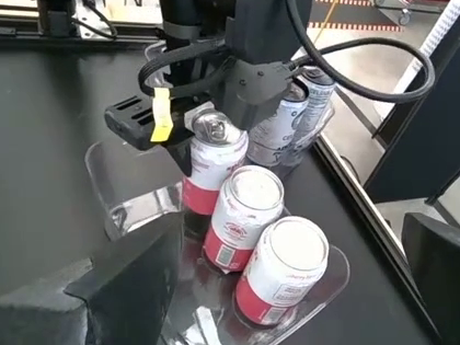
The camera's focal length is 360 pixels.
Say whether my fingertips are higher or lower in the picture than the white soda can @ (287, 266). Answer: The fingertips are higher in the picture.
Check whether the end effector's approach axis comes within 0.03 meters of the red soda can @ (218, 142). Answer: No
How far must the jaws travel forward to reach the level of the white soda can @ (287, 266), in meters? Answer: Looking down the gripper's axis, the fingertips are behind the white soda can @ (287, 266) by 0.156 meters.
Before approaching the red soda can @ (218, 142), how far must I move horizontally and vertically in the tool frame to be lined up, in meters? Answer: The sideways and vertical offset from the gripper's axis to the red soda can @ (218, 142) is 0.051 meters to the left and 0.044 meters down.
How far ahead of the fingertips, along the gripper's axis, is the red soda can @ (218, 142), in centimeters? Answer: The red soda can @ (218, 142) lies ahead of the gripper tips, along the gripper axis, by 24.2 centimeters.
